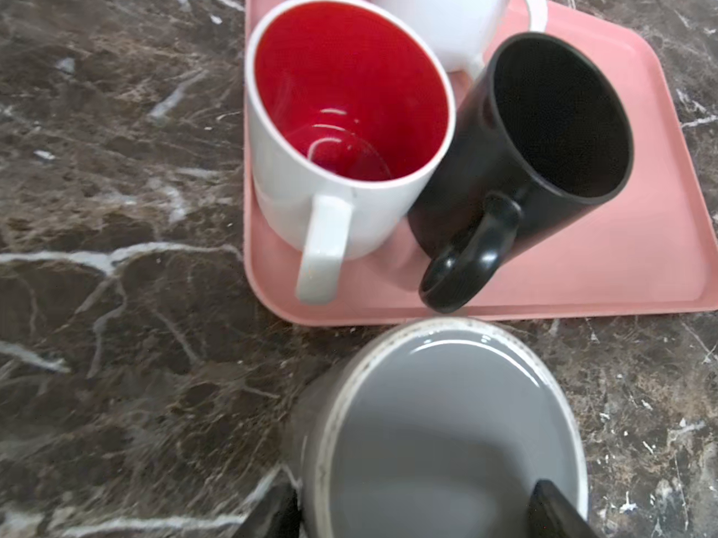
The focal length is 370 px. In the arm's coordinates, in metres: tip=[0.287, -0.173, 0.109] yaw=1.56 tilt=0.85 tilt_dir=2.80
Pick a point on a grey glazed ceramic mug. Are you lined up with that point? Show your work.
Grey glazed ceramic mug: at (435, 416)
Spot straight below the gripper: (407, 508)
Offset right in the picture: about 0.004 m
Offset up in the picture: about 0.021 m
Picture right, in the arm's axes = (cos(yaw), sin(yaw)) = (cos(1.56), sin(1.56)) = (0.011, 1.000)
Picture up, in the arm's axes = (-sin(yaw), cos(yaw)) = (-1.000, 0.011)
Move = offset right * picture right + offset up * picture up = 0.004 * (0.011, 1.000) + 0.021 * (-1.000, 0.011) = (-0.021, 0.004) m
New position = tip + move = (0.287, -0.173) + (-0.021, 0.004) = (0.266, -0.169) m
Length of the move = sqrt((-0.021)^2 + 0.004^2) = 0.021 m
Lined up (within 0.02 m)? 0.021 >= 0.02, so no
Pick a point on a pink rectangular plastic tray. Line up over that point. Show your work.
Pink rectangular plastic tray: at (631, 283)
Spot straight below the gripper: (407, 508)
Offset right in the picture: about 0.223 m
Offset up in the picture: about 0.118 m
Picture right, in the arm's axes = (cos(yaw), sin(yaw)) = (cos(1.56), sin(1.56)) = (0.011, 1.000)
Picture up, in the arm's axes = (-sin(yaw), cos(yaw)) = (-1.000, 0.011)
Move = offset right * picture right + offset up * picture up = 0.223 * (0.011, 1.000) + 0.118 * (-1.000, 0.011) = (-0.116, 0.224) m
New position = tip + move = (0.287, -0.173) + (-0.116, 0.224) = (0.171, 0.051) m
Length of the move = sqrt((-0.116)^2 + 0.224^2) = 0.252 m
Lined up before moving (within 0.02 m)? 0.252 >= 0.02, so no
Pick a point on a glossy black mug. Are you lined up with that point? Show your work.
Glossy black mug: at (545, 152)
Spot straight below the gripper: (407, 508)
Offset right in the picture: about 0.102 m
Offset up in the picture: about 0.161 m
Picture right, in the arm's axes = (cos(yaw), sin(yaw)) = (cos(1.56), sin(1.56)) = (0.011, 1.000)
Picture up, in the arm's axes = (-sin(yaw), cos(yaw)) = (-1.000, 0.011)
Move = offset right * picture right + offset up * picture up = 0.102 * (0.011, 1.000) + 0.161 * (-1.000, 0.011) = (-0.160, 0.104) m
New position = tip + move = (0.287, -0.173) + (-0.160, 0.104) = (0.127, -0.069) m
Length of the move = sqrt((-0.160)^2 + 0.104^2) = 0.191 m
Lined up (within 0.02 m)? 0.191 >= 0.02, so no
